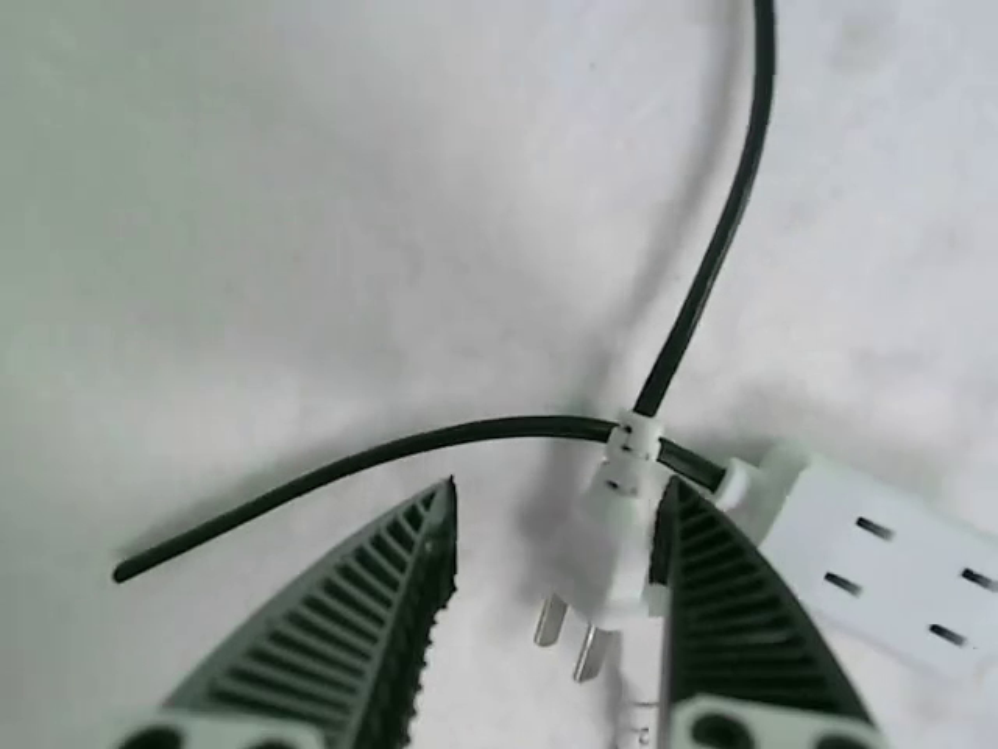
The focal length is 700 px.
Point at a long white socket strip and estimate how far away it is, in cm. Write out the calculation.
Position in the image: (898, 573)
Opposite edges: (840, 627), (908, 497)
Size in the image = sqrt((908 - 840)**2 + (627 - 497)**2) = 147 px
Actual size ~ 2.8 cm
Distance = focal length * actual size / size in the image = 700 * 2.8 / 147 = 13.3 cm
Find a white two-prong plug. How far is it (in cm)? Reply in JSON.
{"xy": [601, 546], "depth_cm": 14.0}
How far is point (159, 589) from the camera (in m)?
0.150
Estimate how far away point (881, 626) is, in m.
0.134
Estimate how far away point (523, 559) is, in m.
0.150
